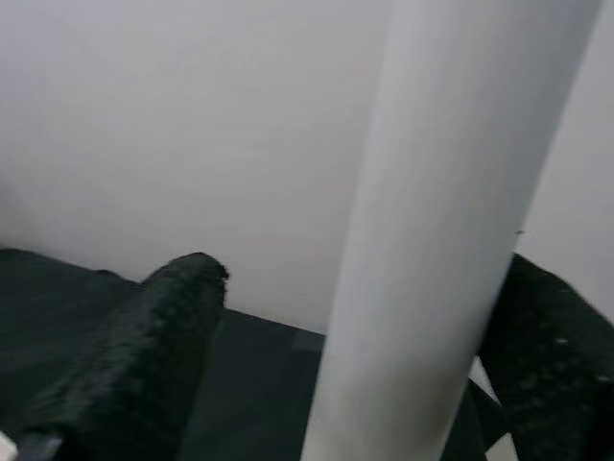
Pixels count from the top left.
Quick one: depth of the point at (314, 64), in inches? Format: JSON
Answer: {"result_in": 16.1}
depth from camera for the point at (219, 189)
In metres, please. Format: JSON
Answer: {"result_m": 0.493}
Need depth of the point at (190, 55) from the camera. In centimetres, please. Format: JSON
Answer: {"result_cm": 43.4}
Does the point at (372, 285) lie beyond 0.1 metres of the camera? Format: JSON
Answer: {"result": false}
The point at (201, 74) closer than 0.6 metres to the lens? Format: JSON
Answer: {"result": true}
